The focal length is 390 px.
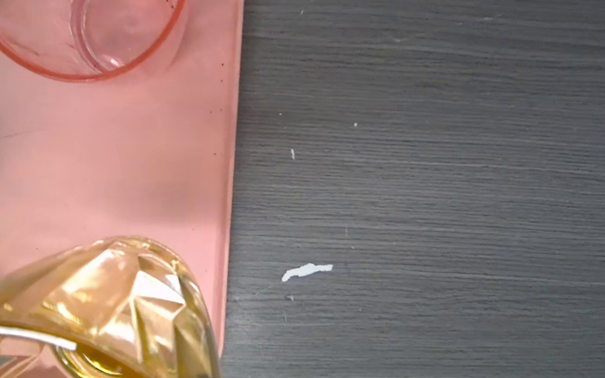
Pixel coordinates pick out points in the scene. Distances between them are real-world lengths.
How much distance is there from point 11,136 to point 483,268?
31.1 cm

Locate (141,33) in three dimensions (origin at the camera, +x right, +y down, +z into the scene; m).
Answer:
(-0.095, -0.086, 0.215)

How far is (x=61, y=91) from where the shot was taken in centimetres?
20.9

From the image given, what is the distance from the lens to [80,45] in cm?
20.9

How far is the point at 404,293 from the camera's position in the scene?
0.27 m

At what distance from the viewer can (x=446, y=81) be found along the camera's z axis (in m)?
0.26

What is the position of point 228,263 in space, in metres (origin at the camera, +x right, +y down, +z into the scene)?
(-0.049, 0.045, 0.242)

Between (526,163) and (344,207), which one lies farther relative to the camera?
(526,163)

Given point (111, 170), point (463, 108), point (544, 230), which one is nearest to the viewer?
point (111, 170)

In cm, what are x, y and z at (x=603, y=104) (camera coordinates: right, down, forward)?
(18.8, -5.0, 28.5)

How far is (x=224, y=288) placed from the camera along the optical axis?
23.7 cm

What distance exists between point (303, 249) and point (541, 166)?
0.536ft

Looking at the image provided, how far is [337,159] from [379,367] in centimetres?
13.7

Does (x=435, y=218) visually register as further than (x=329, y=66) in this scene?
Yes

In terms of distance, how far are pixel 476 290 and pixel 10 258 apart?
303 millimetres

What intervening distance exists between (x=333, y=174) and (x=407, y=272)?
0.08 metres

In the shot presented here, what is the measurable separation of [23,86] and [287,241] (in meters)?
0.18

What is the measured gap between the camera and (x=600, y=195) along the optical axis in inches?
11.52

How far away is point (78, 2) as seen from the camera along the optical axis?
0.21m

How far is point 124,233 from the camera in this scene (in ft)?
0.74

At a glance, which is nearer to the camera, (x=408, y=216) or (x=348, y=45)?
(x=348, y=45)

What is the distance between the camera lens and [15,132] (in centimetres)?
20.5

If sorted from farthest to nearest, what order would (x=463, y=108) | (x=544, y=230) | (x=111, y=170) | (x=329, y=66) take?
(x=544, y=230), (x=463, y=108), (x=329, y=66), (x=111, y=170)
